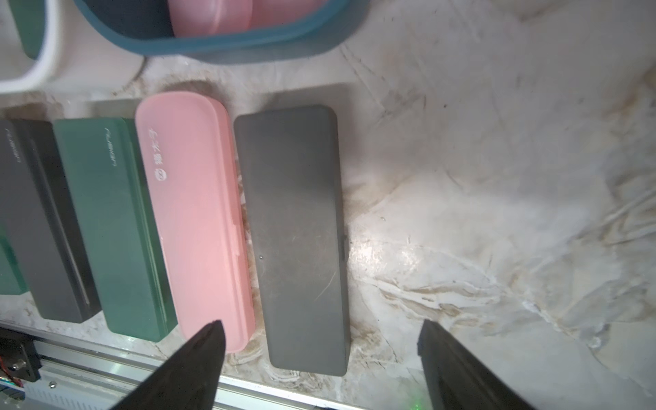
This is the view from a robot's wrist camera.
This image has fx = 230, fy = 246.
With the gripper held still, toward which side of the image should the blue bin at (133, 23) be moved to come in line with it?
right
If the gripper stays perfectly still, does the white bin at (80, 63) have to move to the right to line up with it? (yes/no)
yes
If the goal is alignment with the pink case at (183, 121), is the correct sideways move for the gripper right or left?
left
